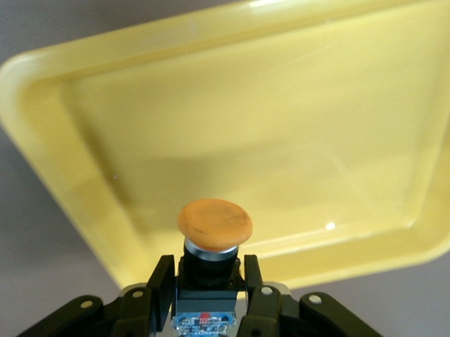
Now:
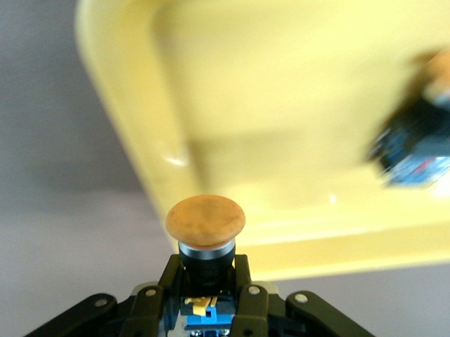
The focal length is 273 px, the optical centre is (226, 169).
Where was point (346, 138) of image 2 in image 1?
[247, 166]
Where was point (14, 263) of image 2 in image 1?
out of view
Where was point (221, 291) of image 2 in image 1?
moved
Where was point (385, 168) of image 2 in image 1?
moved
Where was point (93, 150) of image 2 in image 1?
[35, 192]
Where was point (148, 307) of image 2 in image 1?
on the gripper
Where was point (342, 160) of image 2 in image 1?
[250, 184]
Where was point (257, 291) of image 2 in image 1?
on the gripper
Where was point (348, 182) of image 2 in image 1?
[263, 204]
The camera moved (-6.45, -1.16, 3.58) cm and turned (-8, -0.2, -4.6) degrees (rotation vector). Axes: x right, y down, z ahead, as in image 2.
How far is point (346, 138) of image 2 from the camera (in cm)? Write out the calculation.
Match in image 1: (247, 166)
Lens distortion: small
Without the rotation = (247, 166) rotated by (8, 0.2, 4.6) degrees = (250, 129)
Disparity in x = 250 - 346 = -96 px
Pixels from centre = 250 - 226 = 24 px
Depth = (focal length × move right - pixels from centre × move ahead) / disparity = (273 × (-6.45) - 24 × 3.58) / (-96) = (-1760.85 - 85.92) / (-96) = -1846.77 / (-96) = 19.2 cm
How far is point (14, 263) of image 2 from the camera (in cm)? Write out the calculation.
Match in image 1: out of view, so can't triangulate
Estimated depth ≈ 28.1 cm
